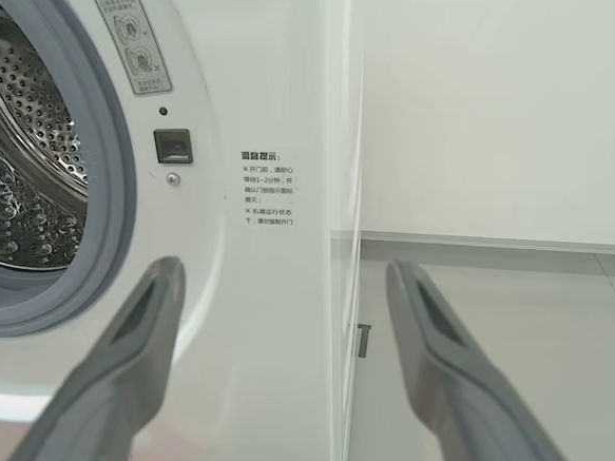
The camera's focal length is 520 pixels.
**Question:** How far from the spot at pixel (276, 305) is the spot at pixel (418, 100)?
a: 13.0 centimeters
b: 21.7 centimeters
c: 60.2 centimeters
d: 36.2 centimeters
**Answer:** c

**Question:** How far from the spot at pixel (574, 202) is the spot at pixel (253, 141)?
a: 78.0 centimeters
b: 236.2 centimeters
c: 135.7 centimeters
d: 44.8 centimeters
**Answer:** a

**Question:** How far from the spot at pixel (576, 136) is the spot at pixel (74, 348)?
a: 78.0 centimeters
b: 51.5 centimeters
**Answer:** a

